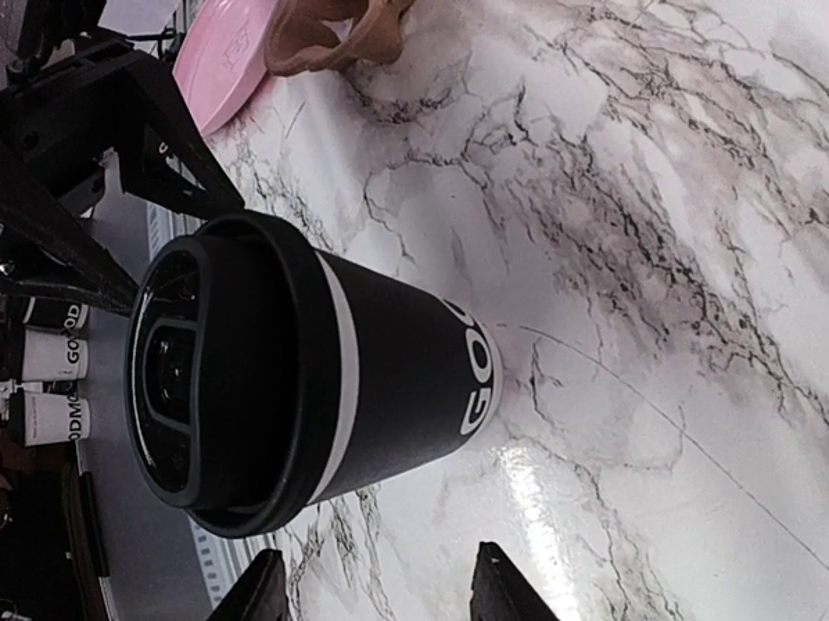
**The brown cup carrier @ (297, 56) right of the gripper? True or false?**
False.

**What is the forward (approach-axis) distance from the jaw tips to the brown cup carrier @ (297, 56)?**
Approx. 0.206 metres.

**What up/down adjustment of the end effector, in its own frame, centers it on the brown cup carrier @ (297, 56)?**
Up: 0.120 metres.

